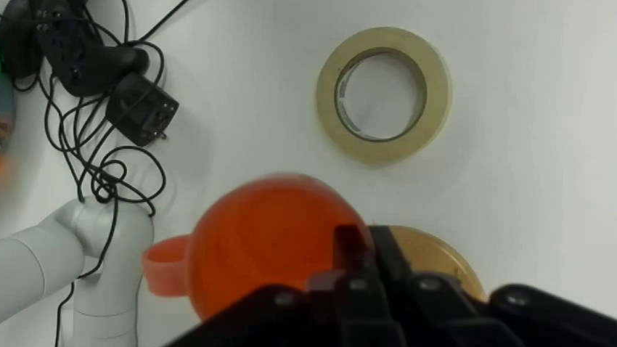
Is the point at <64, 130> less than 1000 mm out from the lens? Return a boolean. true
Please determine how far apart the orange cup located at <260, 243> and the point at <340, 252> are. approx. 30 mm
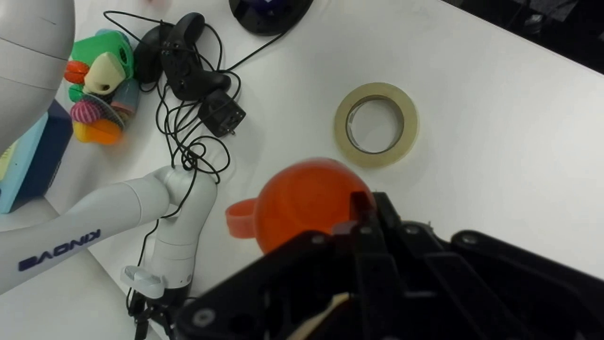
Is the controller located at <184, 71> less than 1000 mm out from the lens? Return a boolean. true
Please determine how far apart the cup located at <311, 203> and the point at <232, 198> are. approx. 433 mm
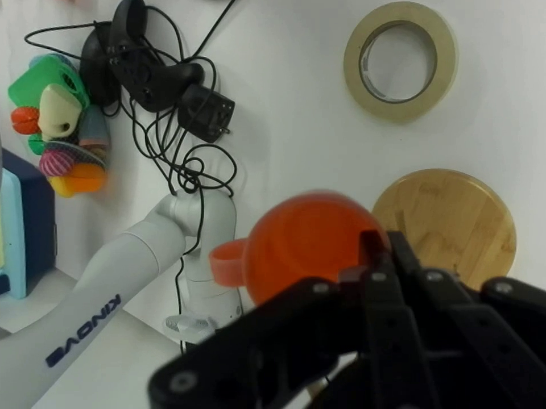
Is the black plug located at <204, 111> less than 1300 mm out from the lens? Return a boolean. true
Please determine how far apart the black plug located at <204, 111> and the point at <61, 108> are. approx. 237 mm
